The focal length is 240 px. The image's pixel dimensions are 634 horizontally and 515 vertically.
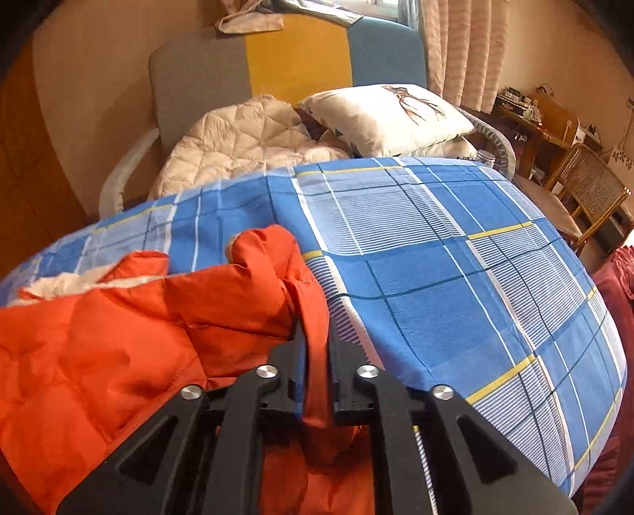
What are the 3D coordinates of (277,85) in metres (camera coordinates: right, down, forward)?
(-0.144, -0.645, 0.697)

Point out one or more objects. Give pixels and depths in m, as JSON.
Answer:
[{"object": "bed", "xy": [456, 258], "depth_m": 0.232}]

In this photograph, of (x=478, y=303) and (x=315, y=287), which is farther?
(x=478, y=303)

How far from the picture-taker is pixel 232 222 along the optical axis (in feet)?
0.885

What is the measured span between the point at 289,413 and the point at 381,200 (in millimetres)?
273

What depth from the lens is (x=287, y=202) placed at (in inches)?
11.20

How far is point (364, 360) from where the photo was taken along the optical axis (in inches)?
3.36

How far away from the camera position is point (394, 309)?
194 mm

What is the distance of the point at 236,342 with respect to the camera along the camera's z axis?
121 mm

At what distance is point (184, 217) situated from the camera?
0.282 m

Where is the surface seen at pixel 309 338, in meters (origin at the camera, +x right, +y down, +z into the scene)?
(-0.003, 0.029, 0.097)

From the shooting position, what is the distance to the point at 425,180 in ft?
1.062

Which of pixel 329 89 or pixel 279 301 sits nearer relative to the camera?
pixel 279 301

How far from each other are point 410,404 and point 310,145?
2.330ft

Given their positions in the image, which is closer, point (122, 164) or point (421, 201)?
point (421, 201)

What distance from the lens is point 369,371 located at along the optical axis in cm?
7.6

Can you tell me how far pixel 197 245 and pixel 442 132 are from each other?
711 mm

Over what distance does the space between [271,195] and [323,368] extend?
0.816 ft
